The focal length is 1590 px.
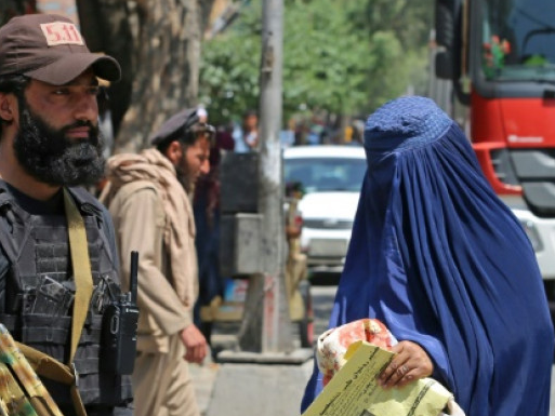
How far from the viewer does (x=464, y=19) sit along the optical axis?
1178 cm

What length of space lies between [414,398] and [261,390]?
482 centimetres

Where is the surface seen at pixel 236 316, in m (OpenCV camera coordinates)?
(-0.30, 0.80, 11.85)

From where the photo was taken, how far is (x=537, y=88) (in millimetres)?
11326

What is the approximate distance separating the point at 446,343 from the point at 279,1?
5331 mm

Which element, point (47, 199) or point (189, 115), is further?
point (189, 115)

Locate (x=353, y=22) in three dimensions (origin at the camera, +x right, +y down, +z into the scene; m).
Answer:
(2.60, -6.40, 54.86)

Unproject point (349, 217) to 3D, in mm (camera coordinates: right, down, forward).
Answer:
(813, 109, 17890)

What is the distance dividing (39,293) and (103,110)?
0.86m

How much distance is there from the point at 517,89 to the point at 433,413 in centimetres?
787

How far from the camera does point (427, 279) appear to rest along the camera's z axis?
154 inches

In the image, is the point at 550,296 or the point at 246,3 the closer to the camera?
the point at 550,296

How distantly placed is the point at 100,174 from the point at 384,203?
1105 mm

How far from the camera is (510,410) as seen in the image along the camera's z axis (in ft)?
12.9

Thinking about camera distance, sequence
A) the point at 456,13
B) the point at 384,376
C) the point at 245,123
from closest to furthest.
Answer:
the point at 384,376 < the point at 456,13 < the point at 245,123

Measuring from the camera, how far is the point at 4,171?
10.1 ft

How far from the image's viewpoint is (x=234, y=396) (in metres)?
8.52

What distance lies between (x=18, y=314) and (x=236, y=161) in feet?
19.7

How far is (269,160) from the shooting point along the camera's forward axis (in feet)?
29.2

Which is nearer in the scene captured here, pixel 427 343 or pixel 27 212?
pixel 27 212

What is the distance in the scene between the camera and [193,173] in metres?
6.45

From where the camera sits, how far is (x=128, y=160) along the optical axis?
6061mm

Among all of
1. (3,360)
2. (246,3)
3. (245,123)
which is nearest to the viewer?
(3,360)
